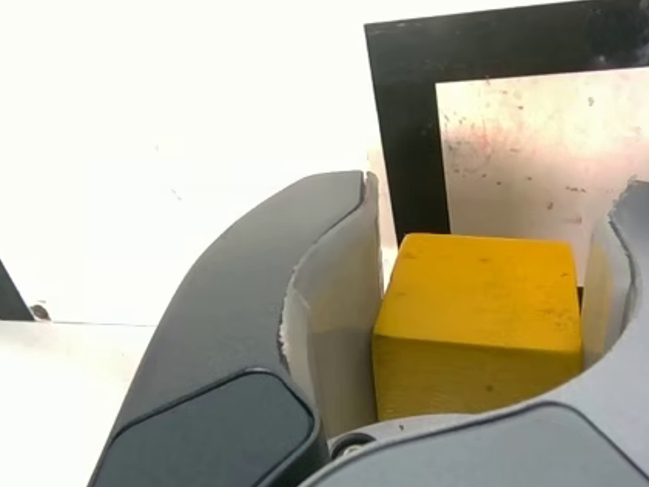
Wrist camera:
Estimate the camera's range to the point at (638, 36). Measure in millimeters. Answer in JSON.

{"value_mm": 145}

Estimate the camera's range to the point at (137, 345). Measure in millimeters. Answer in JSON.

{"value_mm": 266}

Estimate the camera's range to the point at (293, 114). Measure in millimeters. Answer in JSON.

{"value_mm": 186}

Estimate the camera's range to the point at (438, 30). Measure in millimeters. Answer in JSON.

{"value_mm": 160}

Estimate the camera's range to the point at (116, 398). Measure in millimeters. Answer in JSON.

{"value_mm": 291}

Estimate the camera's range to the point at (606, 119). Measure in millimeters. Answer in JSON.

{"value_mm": 158}

